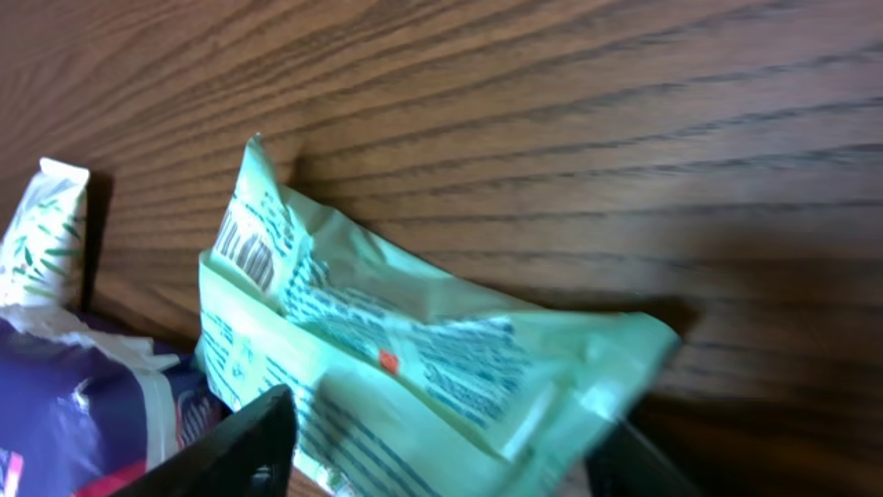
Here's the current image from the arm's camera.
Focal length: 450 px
Input: gripper to the green packet located at (461, 385) move?? left right up down fwd back
Output: right by 0.5 cm; up by 0.6 cm; forward by 0.2 cm
